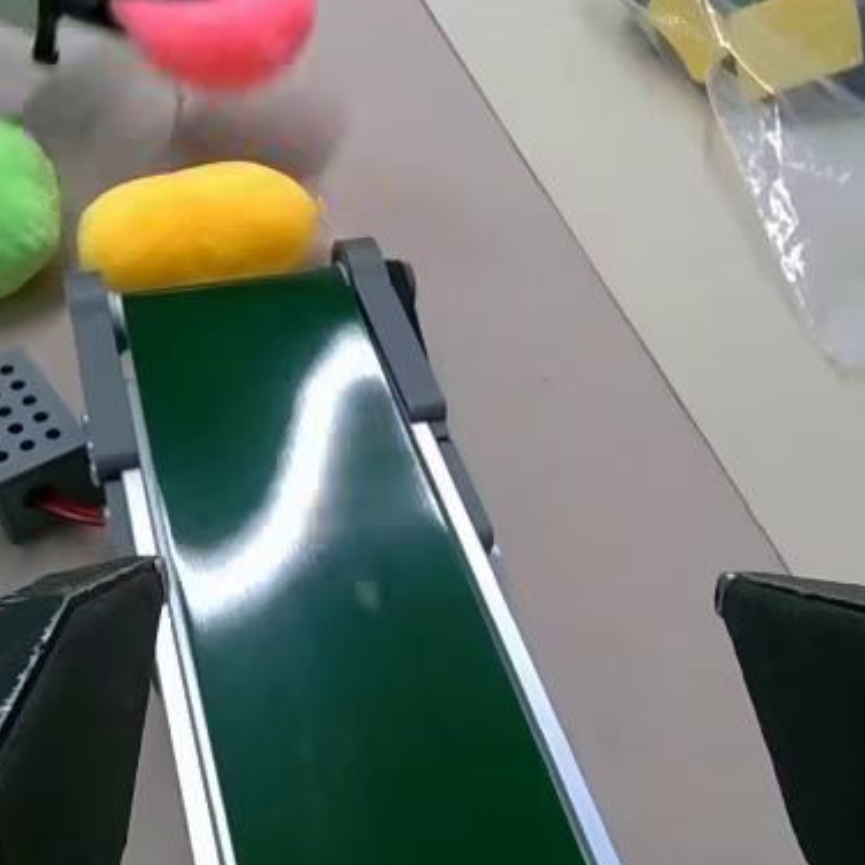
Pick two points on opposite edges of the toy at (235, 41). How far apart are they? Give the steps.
Physical size ≈ 7.1 cm
Edges: (134, 41), (305, 41)
Size in pixels = 305 - 134 = 171 px
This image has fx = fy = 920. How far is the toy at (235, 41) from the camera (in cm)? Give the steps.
Distance from the camera = focal length · physical size / size in pixels = 920 · 7.1 / 171 = 38.2 cm
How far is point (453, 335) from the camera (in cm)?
39.1
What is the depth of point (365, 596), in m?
0.245
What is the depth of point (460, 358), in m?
0.384
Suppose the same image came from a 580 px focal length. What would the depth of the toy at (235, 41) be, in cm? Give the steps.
Distance from the camera = focal length · physical size / size in pixels = 580 · 7.1 / 171 = 24.1 cm
